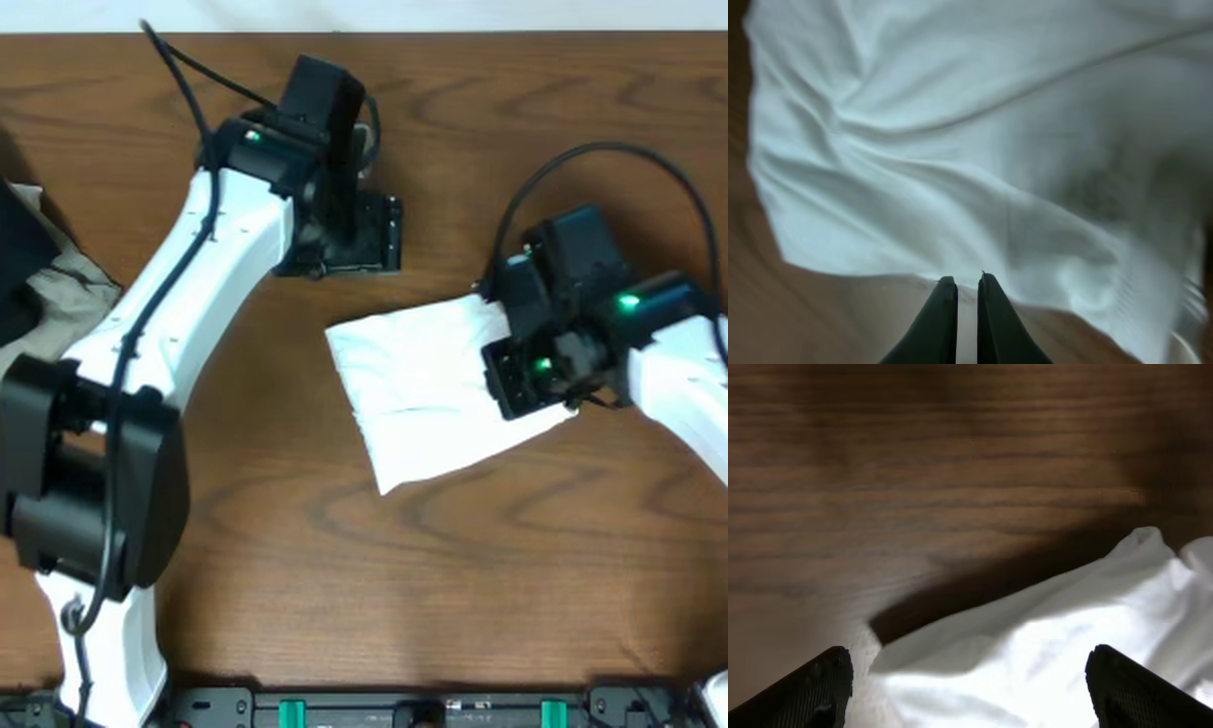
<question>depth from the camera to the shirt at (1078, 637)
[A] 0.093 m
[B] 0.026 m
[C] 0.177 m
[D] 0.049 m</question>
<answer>C</answer>
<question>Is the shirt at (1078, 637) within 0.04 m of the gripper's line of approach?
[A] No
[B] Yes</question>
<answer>A</answer>
